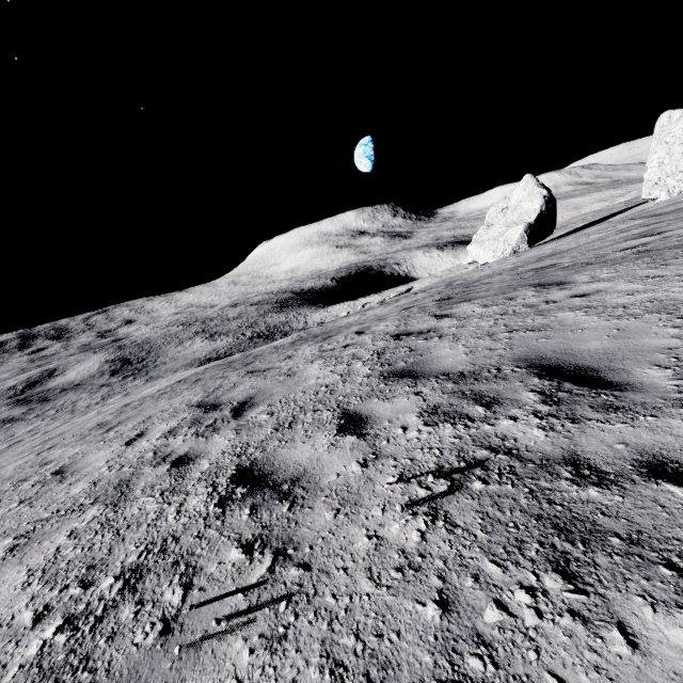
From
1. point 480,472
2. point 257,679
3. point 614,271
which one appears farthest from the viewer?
point 614,271

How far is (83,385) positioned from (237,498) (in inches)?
2876

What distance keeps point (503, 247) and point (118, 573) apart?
93.9ft

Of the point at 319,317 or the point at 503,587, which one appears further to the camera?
the point at 319,317

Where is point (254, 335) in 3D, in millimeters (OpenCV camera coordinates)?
(-17319, -1169, 68000)

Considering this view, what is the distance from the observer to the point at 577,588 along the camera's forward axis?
51.1 inches

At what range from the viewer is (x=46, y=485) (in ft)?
15.2

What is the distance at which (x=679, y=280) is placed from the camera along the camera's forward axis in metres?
4.27

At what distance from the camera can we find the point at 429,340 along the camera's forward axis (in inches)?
209

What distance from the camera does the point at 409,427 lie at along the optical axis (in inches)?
114

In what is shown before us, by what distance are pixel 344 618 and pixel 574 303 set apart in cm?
497

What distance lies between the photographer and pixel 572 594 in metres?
1.28

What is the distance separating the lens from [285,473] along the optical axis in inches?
110

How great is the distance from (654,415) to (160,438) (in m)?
5.51

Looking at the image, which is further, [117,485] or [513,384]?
[117,485]

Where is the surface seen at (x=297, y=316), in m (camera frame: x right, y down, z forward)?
(-10.00, -5.66, 77.12)

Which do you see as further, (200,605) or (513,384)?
(513,384)

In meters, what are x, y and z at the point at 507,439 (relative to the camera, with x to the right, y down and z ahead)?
(1.13, 0.66, 2.32)

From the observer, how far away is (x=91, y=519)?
10.2 ft

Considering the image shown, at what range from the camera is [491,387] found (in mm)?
3119

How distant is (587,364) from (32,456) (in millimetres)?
10356

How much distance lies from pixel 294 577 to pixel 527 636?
1.07m

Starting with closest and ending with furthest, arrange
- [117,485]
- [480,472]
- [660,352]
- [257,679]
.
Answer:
[257,679]
[480,472]
[660,352]
[117,485]
